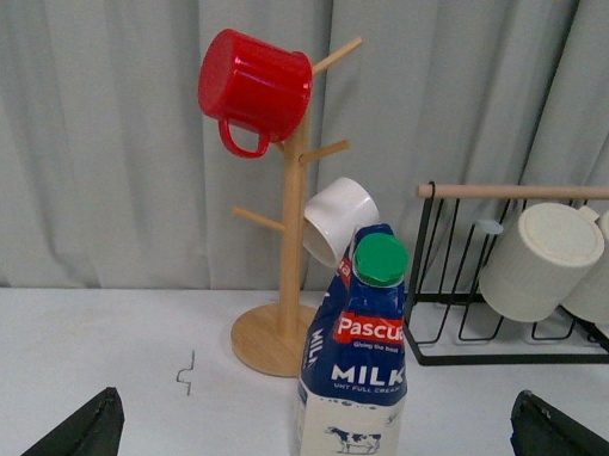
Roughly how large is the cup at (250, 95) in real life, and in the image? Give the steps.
Real span ≈ 8.5 cm
Opposite edges: (232, 152), (268, 44)
Span in the image = √((268 − 232)² + (152 − 44)²) = 114 px
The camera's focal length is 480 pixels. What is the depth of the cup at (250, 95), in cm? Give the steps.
Distance from the camera = focal length × real span / span in the image = 480 × 8.5 / 114 = 35.8 cm
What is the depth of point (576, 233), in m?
0.43
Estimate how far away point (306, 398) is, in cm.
32.4
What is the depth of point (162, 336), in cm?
55.2
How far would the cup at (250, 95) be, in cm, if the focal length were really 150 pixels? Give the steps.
Distance from the camera = focal length × real span / span in the image = 150 × 8.5 / 114 = 11.2 cm
